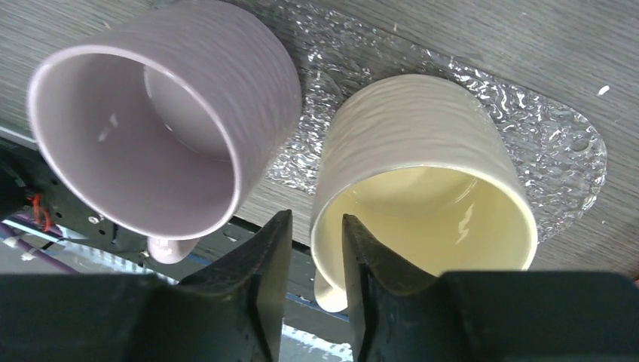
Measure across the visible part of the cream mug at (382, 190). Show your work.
Real size ≈ 8.0 cm
Endpoints: (313, 206), (510, 161)
Size in pixels = √((510 − 313)² + (206 − 161)²) = 202 px
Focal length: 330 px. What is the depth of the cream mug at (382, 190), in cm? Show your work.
Distance = focal length × real size ÷ size in pixels = 330 × 8.0 ÷ 202 = 13.1 cm
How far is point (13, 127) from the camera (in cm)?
25.4
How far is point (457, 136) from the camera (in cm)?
12.4
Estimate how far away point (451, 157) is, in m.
0.113
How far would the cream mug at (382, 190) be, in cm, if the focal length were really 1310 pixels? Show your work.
Distance = focal length × real size ÷ size in pixels = 1310 × 8.0 ÷ 202 = 51.9 cm
